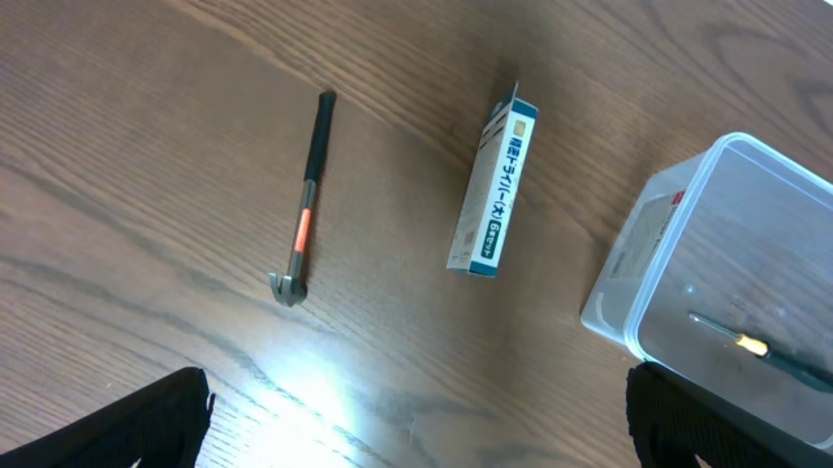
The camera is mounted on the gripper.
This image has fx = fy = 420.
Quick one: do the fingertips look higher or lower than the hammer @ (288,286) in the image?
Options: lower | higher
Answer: lower
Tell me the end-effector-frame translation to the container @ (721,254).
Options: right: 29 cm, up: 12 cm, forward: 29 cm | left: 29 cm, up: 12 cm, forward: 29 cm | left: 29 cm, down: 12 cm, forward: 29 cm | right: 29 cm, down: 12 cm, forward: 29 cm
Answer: right: 29 cm, down: 12 cm, forward: 29 cm
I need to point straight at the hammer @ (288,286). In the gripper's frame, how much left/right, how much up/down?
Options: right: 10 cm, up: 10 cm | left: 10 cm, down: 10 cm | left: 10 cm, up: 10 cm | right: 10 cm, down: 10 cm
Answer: left: 10 cm, down: 10 cm
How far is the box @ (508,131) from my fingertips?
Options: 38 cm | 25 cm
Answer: 25 cm
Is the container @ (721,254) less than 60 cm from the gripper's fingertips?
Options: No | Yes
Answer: Yes
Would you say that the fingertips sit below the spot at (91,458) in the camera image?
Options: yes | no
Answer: no
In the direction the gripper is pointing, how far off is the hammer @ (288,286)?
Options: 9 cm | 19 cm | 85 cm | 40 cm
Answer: 19 cm
